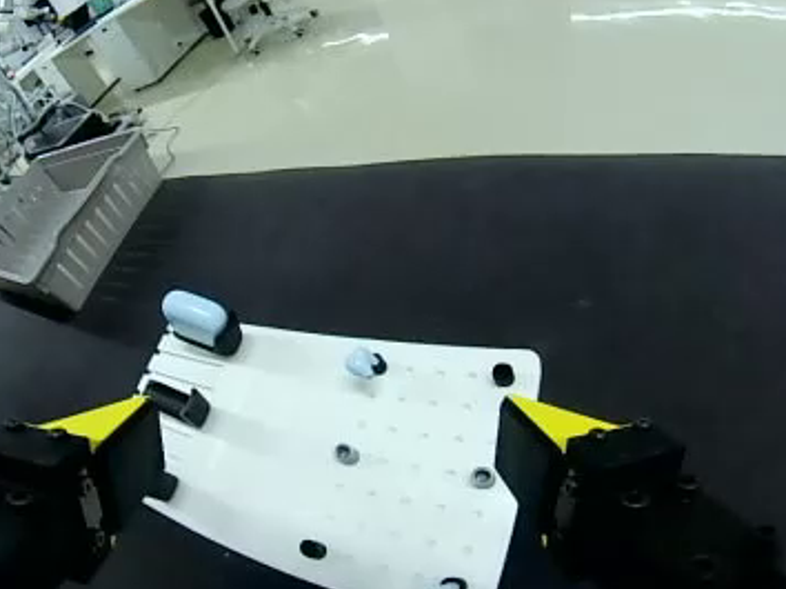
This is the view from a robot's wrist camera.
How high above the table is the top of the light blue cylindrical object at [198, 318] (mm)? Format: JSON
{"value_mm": 58}

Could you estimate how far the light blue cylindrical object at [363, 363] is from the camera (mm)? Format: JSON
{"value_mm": 275}

